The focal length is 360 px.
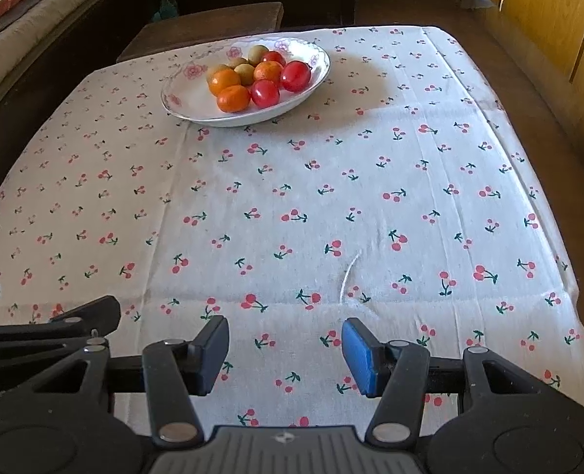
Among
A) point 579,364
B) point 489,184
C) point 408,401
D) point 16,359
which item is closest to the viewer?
point 408,401

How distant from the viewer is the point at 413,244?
0.247 m

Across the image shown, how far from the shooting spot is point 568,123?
2.075ft

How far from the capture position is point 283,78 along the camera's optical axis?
34.9cm

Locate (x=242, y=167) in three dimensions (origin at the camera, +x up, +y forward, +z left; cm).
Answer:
(6.1, 31.4, 4.3)

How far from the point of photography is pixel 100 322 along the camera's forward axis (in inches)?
5.81

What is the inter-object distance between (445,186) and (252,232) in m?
0.158

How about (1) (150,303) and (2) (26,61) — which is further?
(2) (26,61)

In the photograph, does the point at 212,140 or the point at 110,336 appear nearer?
the point at 110,336

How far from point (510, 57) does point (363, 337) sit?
1.126 m

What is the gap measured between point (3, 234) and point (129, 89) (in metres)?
0.260

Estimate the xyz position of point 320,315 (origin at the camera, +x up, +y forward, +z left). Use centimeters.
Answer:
(-5.0, 22.7, -1.8)

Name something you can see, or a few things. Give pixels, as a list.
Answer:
- loose white thread (345, 279)

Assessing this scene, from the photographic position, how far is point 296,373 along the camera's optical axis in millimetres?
206

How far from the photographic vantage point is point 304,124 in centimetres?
33.7

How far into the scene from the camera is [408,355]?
0.287ft

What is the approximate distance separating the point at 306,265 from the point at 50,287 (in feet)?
0.712

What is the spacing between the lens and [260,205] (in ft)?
0.936
